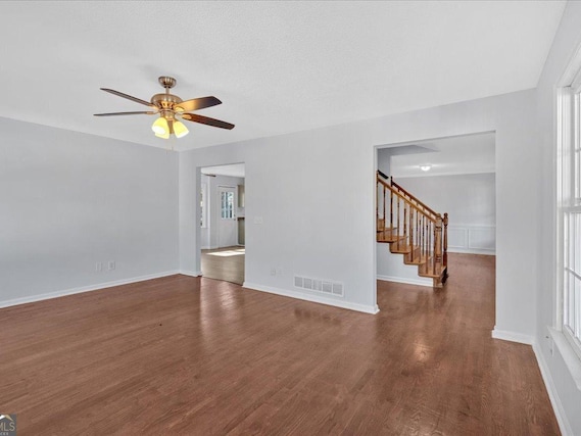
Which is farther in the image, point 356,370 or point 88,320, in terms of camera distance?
point 88,320

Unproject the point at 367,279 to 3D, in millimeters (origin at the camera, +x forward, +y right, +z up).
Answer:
(4005, 997, -805)

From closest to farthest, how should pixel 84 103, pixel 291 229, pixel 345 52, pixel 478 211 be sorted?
pixel 345 52 → pixel 84 103 → pixel 291 229 → pixel 478 211

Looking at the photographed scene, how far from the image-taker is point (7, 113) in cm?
372

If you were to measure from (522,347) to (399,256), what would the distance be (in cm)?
274

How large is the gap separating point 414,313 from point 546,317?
63.5 inches

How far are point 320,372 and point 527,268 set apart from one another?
2.30m

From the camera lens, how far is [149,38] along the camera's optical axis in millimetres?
2085

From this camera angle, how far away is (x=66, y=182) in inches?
178

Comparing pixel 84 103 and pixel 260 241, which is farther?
pixel 260 241

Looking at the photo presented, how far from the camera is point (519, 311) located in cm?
311

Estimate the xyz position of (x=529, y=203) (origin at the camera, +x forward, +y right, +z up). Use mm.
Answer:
(3042, 2320, 139)

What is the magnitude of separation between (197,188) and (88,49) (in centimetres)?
383

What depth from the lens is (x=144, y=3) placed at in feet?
5.73

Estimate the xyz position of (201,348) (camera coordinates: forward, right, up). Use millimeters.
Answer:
(2840, -853, -1247)

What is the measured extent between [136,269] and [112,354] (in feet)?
9.97

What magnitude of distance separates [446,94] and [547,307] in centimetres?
214

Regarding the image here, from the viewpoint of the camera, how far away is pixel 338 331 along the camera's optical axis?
334 centimetres

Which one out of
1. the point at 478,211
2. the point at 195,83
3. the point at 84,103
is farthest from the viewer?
the point at 478,211

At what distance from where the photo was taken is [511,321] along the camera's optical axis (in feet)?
10.3

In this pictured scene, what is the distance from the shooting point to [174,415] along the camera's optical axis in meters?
1.90

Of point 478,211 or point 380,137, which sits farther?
point 478,211

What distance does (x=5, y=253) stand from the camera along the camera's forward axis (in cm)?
391
